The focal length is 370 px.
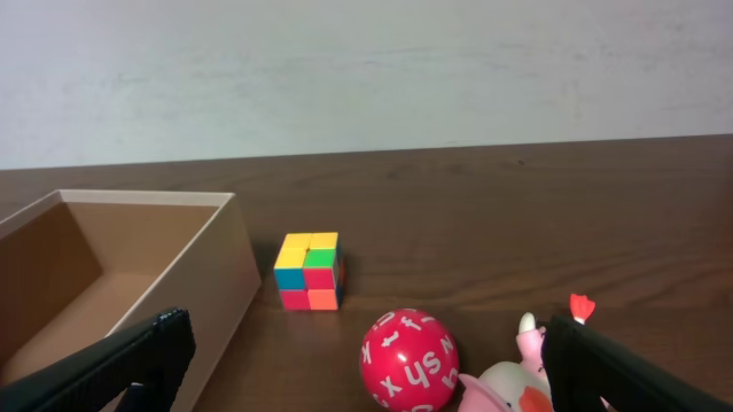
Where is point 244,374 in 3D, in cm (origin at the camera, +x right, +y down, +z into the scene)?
(-9.2, 12.8, 28.0)

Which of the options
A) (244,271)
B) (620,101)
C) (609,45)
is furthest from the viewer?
(620,101)

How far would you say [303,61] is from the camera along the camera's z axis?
0.55 m

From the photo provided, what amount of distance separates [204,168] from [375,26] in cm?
34.8

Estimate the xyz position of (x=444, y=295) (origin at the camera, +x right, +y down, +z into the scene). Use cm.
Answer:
(7.0, 8.0, 33.4)

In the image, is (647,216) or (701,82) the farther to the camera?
(701,82)

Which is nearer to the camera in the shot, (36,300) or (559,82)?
(36,300)

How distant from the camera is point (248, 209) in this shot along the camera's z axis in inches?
19.17

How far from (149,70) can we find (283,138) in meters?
0.23

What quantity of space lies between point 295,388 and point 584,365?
0.24 metres

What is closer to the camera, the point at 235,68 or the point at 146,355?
the point at 146,355

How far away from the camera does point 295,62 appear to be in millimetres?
548

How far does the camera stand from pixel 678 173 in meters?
0.49

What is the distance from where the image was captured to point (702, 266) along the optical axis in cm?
34.2

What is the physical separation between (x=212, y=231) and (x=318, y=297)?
105 mm

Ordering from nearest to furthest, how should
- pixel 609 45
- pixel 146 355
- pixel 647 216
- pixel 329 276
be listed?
pixel 146 355, pixel 329 276, pixel 647 216, pixel 609 45

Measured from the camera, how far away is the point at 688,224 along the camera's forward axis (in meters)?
0.40

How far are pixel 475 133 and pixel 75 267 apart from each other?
1.786ft

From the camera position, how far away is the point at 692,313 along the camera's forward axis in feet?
0.98

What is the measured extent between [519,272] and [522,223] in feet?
0.28

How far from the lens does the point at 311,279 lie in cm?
31.0

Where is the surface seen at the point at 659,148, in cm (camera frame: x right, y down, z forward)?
(43.5, -8.5, 55.2)

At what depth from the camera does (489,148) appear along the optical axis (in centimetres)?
59.5
